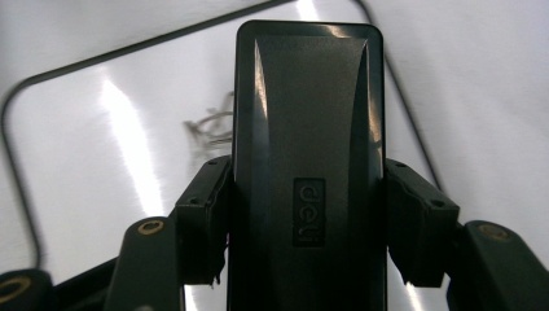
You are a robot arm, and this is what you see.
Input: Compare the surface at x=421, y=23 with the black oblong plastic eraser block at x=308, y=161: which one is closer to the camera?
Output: The black oblong plastic eraser block at x=308, y=161 is closer.
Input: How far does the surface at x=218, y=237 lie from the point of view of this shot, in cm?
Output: Around 7.0 cm.
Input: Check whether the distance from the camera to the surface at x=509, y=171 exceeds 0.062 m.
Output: yes
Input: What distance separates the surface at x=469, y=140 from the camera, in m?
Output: The camera is 0.126 m from the surface at x=469, y=140.
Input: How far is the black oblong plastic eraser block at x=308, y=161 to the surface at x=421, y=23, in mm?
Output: I get 101 mm.
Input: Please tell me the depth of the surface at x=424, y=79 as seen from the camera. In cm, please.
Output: I'd estimate 12.7 cm.
